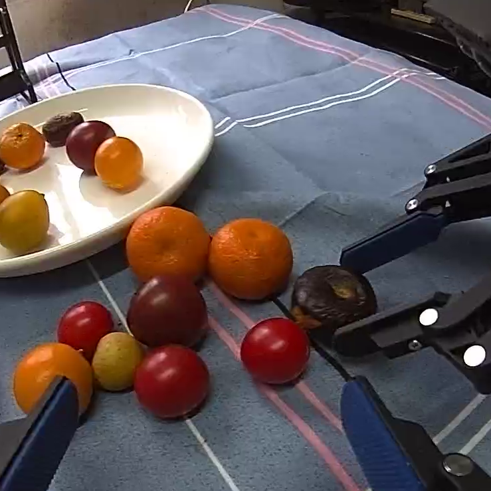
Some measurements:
Q: To shrink the gap between the small orange fruit near (249, 261) and the dark brown fruit near (331, 297), which way in the picture should the small orange fruit near (249, 261) be slid, left or right?
A: Right
Q: If you average the pixel positions of the small orange fruit near (249, 261) and the dark brown fruit near (331, 297), is the result to the right or left of the small orange fruit near (249, 261)?
A: Right
